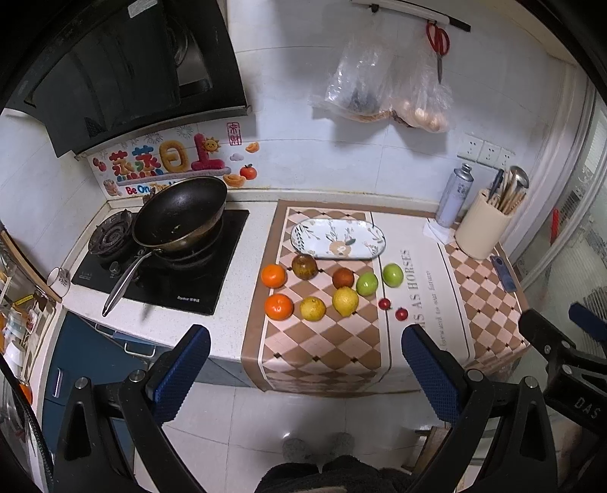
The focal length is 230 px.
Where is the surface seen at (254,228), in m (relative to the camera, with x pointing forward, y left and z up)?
(0.719, 0.159, 0.092)

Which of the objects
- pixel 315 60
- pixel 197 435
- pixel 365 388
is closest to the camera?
pixel 315 60

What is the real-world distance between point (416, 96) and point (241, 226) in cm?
63.7

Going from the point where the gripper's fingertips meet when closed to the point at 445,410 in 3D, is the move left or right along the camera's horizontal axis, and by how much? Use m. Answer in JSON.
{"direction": "right", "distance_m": 0.053}

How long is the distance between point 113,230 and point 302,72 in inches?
34.68

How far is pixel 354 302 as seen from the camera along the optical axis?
1.645 ft

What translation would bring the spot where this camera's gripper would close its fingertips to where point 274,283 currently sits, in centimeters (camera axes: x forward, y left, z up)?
(42.3, 7.3, -2.9)

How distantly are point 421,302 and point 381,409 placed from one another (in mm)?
797

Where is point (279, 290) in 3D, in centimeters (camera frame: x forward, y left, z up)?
(57.1, 6.4, -8.3)

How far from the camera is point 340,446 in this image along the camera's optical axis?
0.81m

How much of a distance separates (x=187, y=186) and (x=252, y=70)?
414 mm

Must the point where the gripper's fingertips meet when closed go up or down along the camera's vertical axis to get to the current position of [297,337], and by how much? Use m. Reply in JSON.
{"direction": "down", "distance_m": 0.143}

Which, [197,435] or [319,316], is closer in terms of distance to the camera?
[319,316]

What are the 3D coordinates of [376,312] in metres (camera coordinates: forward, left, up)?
(0.530, -0.173, -0.133)

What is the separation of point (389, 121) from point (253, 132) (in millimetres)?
405

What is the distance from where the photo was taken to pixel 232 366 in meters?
0.51

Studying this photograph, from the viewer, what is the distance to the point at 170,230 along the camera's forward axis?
0.63 metres

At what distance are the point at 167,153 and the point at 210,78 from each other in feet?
1.25

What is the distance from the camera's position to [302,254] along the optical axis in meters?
0.58

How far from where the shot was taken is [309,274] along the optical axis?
568 millimetres

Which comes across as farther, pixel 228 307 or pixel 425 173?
pixel 425 173

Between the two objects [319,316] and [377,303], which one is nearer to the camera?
[319,316]

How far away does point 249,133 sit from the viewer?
625 millimetres

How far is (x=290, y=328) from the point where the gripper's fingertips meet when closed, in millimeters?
398

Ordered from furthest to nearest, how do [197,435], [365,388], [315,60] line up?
[197,435]
[365,388]
[315,60]

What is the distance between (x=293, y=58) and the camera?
0.44 meters

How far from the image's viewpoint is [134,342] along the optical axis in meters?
0.51
